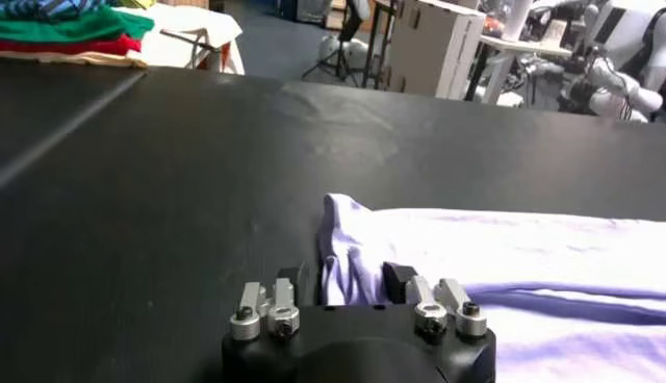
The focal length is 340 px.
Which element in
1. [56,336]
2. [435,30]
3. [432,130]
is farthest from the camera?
[435,30]

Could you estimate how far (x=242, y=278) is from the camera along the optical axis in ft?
0.749

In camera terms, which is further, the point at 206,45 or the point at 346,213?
the point at 206,45

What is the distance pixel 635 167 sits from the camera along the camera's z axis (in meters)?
0.478

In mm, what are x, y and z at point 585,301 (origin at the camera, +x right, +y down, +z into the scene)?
(184, 79, 247)

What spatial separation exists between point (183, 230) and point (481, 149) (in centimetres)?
37.5

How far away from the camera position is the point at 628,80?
5.069 feet

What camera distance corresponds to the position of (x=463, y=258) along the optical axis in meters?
0.269

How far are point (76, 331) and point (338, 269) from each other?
158mm

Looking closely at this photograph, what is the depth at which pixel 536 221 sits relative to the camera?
307 millimetres

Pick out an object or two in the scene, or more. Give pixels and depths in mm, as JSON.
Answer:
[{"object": "T-shirt", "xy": [519, 260], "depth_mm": 271}]

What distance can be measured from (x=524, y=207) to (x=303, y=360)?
301mm

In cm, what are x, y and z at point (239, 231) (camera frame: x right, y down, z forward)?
(-7.2, 3.0, 26.5)

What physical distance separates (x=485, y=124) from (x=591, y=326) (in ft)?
1.184

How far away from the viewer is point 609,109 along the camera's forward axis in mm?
1811

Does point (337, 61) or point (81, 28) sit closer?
point (81, 28)

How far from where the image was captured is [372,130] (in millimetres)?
454

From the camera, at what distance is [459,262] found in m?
0.266
